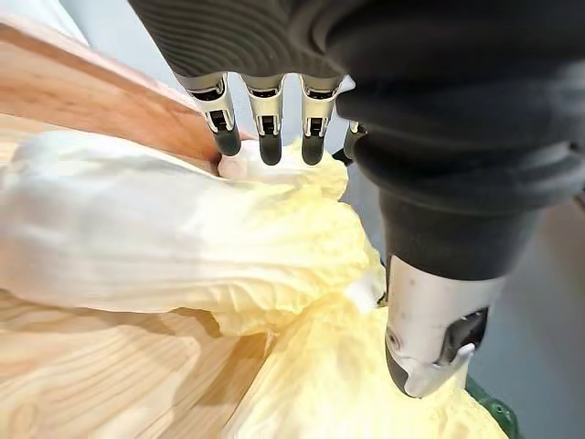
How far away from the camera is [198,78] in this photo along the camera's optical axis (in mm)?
99

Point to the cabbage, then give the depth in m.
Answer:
(184, 248), 0.123 m

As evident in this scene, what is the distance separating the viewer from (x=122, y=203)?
0.110 m

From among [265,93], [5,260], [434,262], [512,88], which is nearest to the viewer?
[512,88]

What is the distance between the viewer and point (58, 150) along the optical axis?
0.343ft

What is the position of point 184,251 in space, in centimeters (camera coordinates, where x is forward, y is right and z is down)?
(12.3, -5.2, 1.1)

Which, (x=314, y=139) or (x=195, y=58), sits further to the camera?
(x=314, y=139)

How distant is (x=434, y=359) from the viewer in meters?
0.077

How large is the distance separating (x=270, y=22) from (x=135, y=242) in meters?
0.093

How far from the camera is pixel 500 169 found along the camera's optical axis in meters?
0.050

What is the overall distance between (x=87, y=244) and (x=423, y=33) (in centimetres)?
12.2

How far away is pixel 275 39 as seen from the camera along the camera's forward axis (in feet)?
0.234

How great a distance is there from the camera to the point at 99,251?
10.6cm

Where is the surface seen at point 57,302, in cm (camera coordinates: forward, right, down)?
(10.8, -9.5, 2.9)

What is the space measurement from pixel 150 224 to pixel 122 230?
10 mm

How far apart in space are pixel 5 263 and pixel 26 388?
4.7 cm

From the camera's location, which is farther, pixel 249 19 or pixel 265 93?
pixel 265 93

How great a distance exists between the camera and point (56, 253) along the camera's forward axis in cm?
9.9
